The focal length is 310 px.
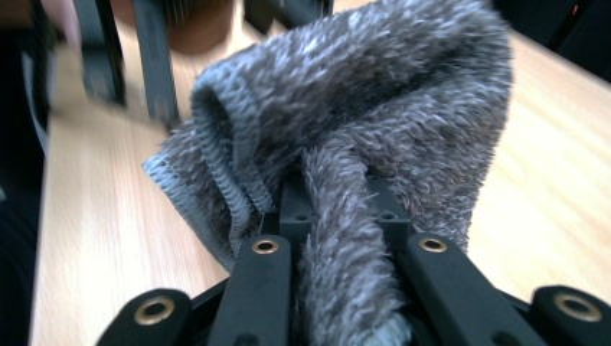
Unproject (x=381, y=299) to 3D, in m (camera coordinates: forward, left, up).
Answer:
(0.061, -0.015, -0.025)

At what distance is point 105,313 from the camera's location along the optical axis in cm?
16.4

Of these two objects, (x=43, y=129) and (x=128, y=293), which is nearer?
(x=128, y=293)

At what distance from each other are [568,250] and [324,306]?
0.799 ft

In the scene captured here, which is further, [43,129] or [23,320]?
[43,129]

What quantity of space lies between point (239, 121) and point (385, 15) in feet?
0.154

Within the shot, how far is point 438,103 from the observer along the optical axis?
90mm

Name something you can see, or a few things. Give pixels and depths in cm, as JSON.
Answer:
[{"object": "grey fluffy cloth", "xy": [360, 121], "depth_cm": 9.1}]

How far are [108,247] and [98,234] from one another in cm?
1.3

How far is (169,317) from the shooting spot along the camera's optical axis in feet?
0.181

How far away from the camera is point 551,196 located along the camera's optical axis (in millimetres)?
254

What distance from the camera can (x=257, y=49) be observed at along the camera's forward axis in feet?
0.250

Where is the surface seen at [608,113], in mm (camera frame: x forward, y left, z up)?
(349, -340, 67)

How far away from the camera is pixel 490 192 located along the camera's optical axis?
0.251 metres

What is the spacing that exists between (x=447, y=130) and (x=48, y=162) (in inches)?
10.43

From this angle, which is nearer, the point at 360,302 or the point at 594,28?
the point at 360,302

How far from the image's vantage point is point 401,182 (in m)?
0.096

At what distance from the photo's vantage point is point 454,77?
9.0 centimetres
